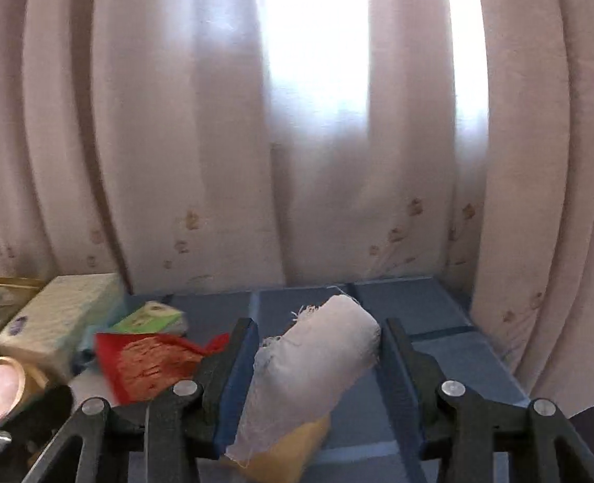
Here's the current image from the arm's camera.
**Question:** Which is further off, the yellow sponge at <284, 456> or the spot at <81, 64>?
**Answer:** the spot at <81, 64>

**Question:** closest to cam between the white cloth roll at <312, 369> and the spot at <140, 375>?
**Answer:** the white cloth roll at <312, 369>

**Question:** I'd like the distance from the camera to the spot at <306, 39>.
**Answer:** 26.0 cm

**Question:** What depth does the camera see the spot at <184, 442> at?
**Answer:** 5.7 cm

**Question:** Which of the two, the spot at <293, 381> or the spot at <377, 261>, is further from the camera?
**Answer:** the spot at <377, 261>

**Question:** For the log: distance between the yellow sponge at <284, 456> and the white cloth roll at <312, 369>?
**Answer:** 7.7 cm

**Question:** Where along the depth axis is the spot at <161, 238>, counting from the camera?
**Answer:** 33.7 cm

